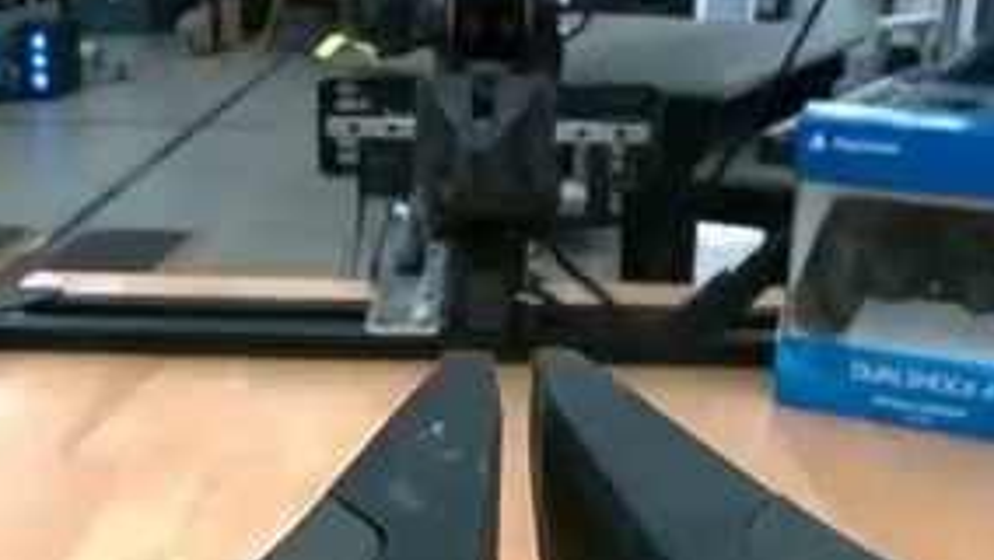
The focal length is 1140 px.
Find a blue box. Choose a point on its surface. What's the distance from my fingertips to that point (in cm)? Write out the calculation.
Where the fingertips would meet: pixel (503, 416), depth ≈ 11.0 cm
Blue box: pixel (960, 204), depth ≈ 64.8 cm
Forward = object depth − fingertip depth = 64.8 − 11.0 = 53.8 cm
Right of the fingertips ≈ 31.3 cm
Down from the fingertips ≈ -2.7 cm
Straight-line distance = √(forward² + right² + down²) = √(53.8² + 31.3² + (-2.7)²) = 62.3 cm
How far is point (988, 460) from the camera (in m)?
0.641
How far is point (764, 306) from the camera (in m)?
0.817
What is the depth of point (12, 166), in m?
5.075
